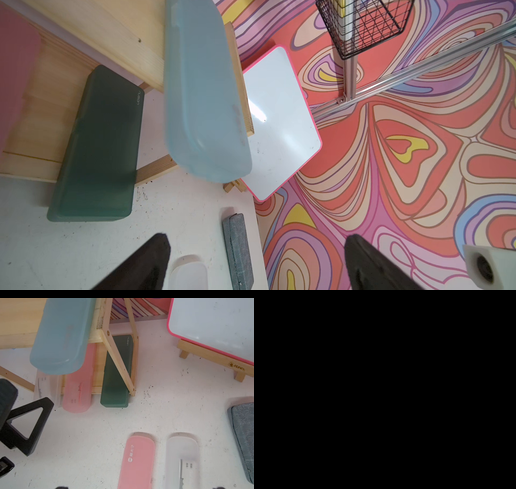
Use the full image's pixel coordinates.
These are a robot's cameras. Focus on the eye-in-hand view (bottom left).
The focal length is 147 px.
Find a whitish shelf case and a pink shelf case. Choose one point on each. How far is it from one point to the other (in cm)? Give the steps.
Whitish shelf case: pixel (48, 387), depth: about 42.7 cm
Pink shelf case: pixel (78, 389), depth: about 40.6 cm
Offset across the image: about 9.8 cm
Depth offset = 42.7 - 40.6 = 2.1 cm
Distance = sqrt(offset across the image^2 + depth offset^2) = sqrt(9.8^2 + 2.1^2) = 10.0 cm
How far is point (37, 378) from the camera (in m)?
0.438
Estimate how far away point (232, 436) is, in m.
0.354
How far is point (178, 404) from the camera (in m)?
0.396
